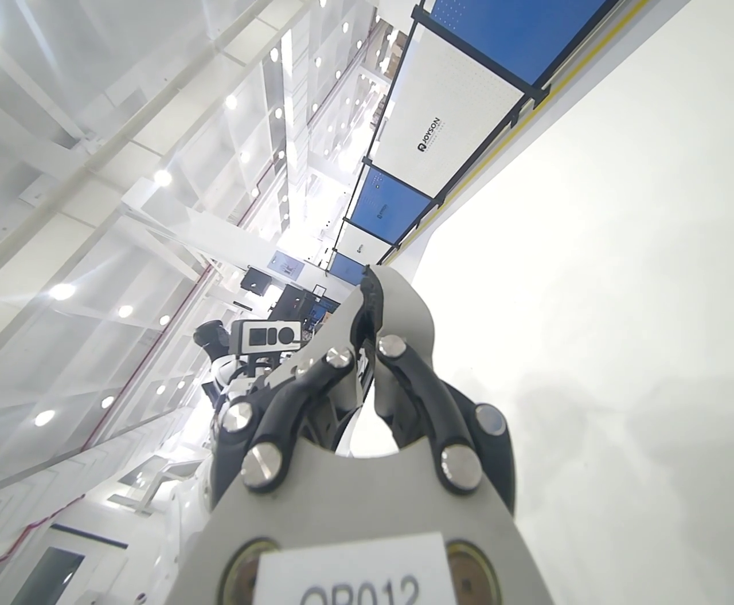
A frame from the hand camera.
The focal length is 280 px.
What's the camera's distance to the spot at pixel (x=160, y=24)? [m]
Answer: Roughly 5.01 metres.
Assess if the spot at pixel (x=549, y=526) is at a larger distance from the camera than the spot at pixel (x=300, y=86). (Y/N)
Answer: N.
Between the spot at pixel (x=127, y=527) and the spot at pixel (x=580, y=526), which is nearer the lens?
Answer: The spot at pixel (x=580, y=526).
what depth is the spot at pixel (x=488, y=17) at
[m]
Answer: Roughly 1.64 metres.
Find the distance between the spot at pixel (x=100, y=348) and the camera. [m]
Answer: Roughly 6.30 metres.
